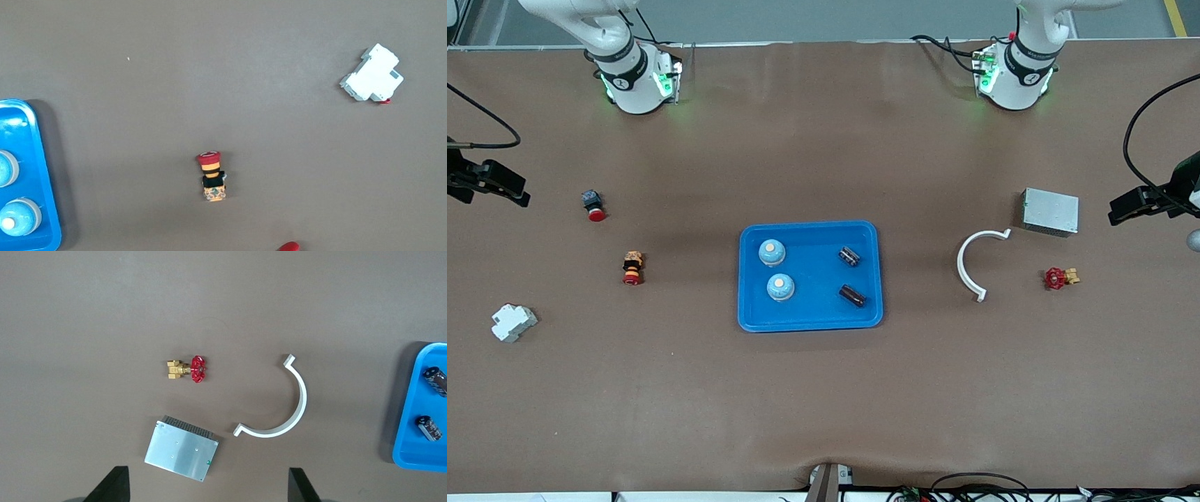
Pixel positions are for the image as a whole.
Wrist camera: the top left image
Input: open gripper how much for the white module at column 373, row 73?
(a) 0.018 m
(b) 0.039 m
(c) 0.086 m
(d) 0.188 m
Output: c
